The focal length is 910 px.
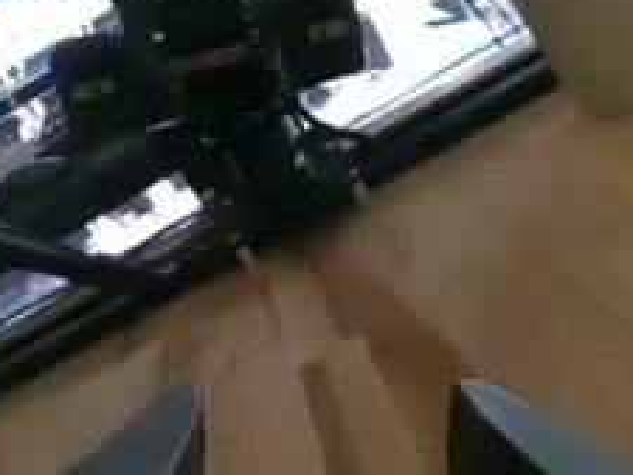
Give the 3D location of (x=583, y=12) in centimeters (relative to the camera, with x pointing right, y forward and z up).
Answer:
(17.2, 60.9, 14.6)

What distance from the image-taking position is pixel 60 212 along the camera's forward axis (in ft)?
3.525

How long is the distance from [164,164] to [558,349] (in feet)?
1.334

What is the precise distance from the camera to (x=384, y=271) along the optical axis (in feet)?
2.014

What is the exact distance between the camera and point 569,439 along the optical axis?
9.0 cm

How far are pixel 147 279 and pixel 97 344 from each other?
0.227 ft

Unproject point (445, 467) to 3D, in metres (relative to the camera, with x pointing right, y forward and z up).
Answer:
(0.057, 0.408, -0.103)

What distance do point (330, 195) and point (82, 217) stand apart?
0.442 metres

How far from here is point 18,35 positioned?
12.070 feet

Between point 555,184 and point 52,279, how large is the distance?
1.506 ft

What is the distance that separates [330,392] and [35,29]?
351.2 centimetres

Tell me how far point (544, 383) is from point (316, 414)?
12.9cm

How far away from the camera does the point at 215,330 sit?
663 mm

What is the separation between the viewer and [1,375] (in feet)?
2.507

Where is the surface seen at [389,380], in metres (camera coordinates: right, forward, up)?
(0.038, 0.492, -0.077)

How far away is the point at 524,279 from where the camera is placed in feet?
1.695

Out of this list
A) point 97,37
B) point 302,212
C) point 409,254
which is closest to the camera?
point 97,37

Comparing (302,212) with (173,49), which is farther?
(302,212)

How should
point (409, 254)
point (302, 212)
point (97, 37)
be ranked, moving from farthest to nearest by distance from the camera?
point (302, 212)
point (409, 254)
point (97, 37)

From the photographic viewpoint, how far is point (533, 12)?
2.089 feet

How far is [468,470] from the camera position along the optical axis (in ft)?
0.328

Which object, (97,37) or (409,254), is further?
(409,254)
